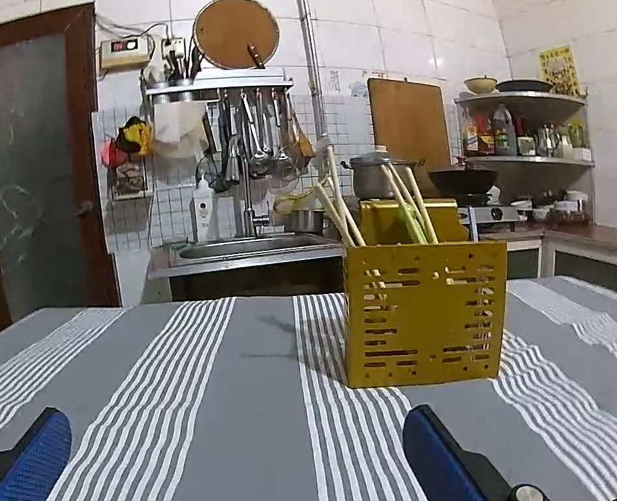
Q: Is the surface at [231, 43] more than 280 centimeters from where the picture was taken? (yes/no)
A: No
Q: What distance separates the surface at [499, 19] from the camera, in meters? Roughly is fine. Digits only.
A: 2.07
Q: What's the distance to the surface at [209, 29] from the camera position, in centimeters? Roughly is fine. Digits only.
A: 152
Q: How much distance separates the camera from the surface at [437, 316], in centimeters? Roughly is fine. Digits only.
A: 34
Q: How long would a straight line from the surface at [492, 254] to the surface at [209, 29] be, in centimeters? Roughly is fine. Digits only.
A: 161
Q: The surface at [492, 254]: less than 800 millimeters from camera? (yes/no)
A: Yes
